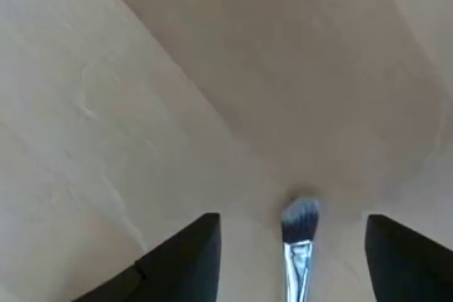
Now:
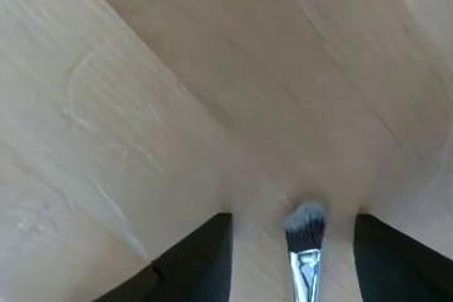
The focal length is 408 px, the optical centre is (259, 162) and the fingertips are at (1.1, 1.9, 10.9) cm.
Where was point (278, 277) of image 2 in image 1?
[269, 267]
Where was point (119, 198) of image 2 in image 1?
[120, 186]
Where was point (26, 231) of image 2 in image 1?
[26, 217]
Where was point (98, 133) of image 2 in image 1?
[105, 124]
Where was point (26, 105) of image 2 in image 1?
[39, 97]
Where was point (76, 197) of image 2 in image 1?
[79, 185]
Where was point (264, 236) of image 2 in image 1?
[259, 226]
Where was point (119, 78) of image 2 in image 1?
[130, 73]
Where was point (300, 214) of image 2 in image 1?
[296, 207]
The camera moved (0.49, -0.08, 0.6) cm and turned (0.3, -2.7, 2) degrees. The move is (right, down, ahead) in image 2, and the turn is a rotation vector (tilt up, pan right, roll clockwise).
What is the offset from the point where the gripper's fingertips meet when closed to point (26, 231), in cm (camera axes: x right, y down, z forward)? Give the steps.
Match in image 1: (26, 217)
Lens distortion: small
Without the rotation = (26, 217) rotated by (-0.3, 2.7, -2) degrees = (53, 225)
Parallax in x = 53 - 26 = 27 px
Pixels from centre = 53 - 259 = -206 px
Depth = (focal length * move right - pixels from centre * move ahead) / parallax = (408 * 0.49 - (-206) * 0.6) / 27 = (199.92 - (-123.6)) / 27 = 323.52 / 27 = 12.0 cm
Right of the camera = (x - centre x) * depth / focal length = (26 - 259) * 12.0 / 408 = -6.9 cm
Down from the camera = (y - centre y) * depth / focal length = (231 - 162) * 12.0 / 408 = 2.0 cm
Offset = (right, down, depth) - fingertips = (-6.9, 2.0, 12.0) - (1.1, 1.9, 10.9) = (-8.0, 0.1, 1.1) cm
Is that point where the fingertips would close? no
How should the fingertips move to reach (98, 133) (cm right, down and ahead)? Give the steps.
Match in image 1: (105, 124)
Lens distortion: small
Without the rotation = (105, 124) rotated by (-0.3, 2.7, -2) degrees = (125, 132)
Parallax in x = 125 - 98 = 27 px
Pixels from centre = 125 - 259 = -134 px
Depth = (focal length * move right - pixels from centre * move ahead) / parallax = (408 * 0.49 - (-134) * 0.6) / 27 = (199.92 - (-80.4)) / 27 = 280.32 / 27 = 10.4 cm
Right of the camera = (x - centre x) * depth / focal length = (98 - 259) * 10.4 / 408 = -4.1 cm
Down from the camera = (y - centre y) * depth / focal length = (133 - 162) * 10.4 / 408 = -0.7 cm
Offset = (right, down, depth) - fingertips = (-4.1, -0.7, 10.4) - (1.1, 1.9, 10.9) = (-5.2, -2.6, -0.5) cm
Is that point where the fingertips would close? no
